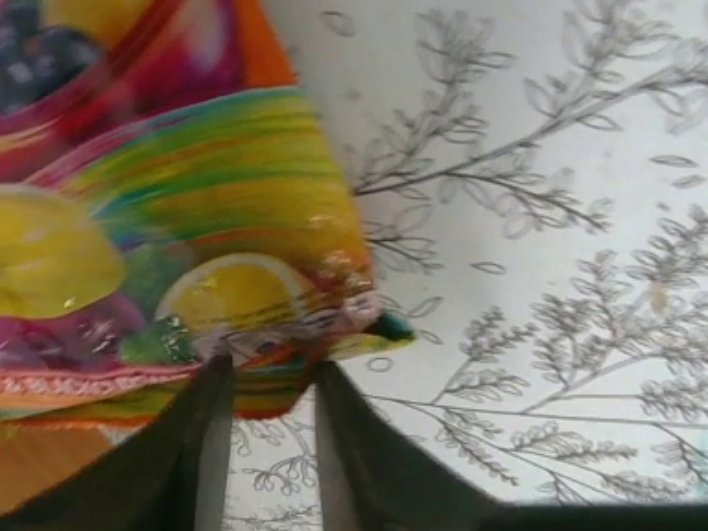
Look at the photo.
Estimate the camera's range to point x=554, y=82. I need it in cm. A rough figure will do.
Around 11 centimetres
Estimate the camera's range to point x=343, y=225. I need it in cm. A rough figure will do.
Around 12 centimetres
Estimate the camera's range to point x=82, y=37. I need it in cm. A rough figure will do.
Around 10 centimetres
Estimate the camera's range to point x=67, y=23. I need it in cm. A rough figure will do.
Around 10 centimetres
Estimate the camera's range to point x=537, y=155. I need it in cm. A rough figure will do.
Around 12 centimetres
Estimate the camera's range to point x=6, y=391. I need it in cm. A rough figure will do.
Around 16 centimetres
